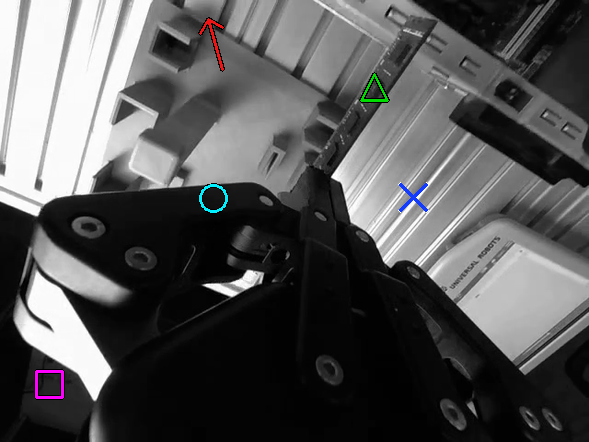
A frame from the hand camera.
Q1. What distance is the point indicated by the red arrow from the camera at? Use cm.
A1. 32.2 cm.

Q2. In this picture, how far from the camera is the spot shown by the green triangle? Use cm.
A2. 16.3 cm.

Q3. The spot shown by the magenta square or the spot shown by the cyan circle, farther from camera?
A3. The spot shown by the magenta square.

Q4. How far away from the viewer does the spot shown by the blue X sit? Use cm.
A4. 40.5 cm.

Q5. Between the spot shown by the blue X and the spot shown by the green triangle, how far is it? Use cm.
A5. 26.4 cm.

